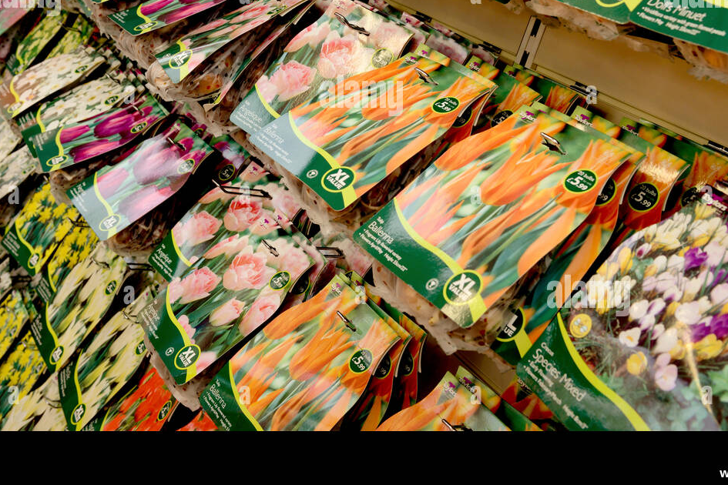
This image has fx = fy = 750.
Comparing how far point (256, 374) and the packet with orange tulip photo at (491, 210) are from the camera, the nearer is the packet with orange tulip photo at (491, 210).
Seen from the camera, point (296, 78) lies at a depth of 28 inches.
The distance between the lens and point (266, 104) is 27 inches.
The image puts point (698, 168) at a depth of 21 inches.
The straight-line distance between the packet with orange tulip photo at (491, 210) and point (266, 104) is 10 inches.
